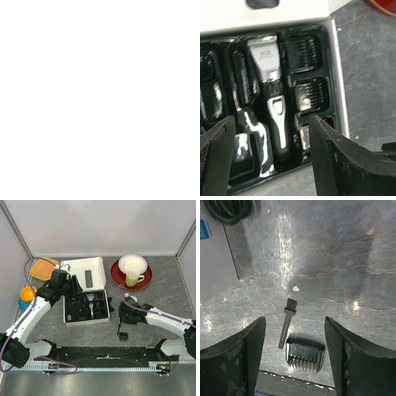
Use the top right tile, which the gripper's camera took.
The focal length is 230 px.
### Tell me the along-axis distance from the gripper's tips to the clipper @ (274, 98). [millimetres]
105 millimeters.

